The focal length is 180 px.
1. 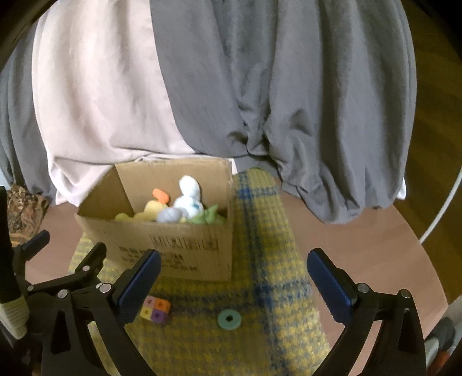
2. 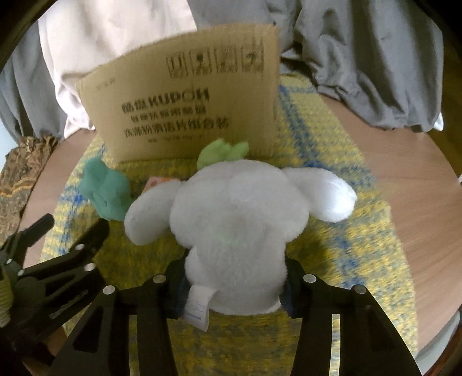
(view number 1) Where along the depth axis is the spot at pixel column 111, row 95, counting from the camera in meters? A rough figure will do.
The camera is 0.29 m from the spot at pixel column 111, row 95.
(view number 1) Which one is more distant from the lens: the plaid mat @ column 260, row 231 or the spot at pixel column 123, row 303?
The plaid mat @ column 260, row 231, I'd say.
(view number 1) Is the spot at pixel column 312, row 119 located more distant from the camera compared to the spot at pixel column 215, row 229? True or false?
True
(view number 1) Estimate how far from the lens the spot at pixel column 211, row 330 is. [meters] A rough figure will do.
The spot at pixel column 211, row 330 sits about 0.21 m away.
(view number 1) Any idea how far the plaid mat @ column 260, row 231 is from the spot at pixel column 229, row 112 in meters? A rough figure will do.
About 0.27 m, straight-line.
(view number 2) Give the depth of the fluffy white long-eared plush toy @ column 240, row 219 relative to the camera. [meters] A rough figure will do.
Depth: 0.08 m.
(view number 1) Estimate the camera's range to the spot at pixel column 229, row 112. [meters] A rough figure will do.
It's 0.37 m away.
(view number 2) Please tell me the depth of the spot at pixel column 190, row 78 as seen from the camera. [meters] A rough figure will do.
I'd estimate 0.13 m.
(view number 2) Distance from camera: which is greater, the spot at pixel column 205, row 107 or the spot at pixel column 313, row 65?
The spot at pixel column 313, row 65.
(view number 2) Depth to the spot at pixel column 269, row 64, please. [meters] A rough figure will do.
It's 0.11 m away.
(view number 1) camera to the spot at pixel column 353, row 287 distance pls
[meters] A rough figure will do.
Roughly 0.06 m.
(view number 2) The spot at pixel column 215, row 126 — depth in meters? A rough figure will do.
Close to 0.17 m.
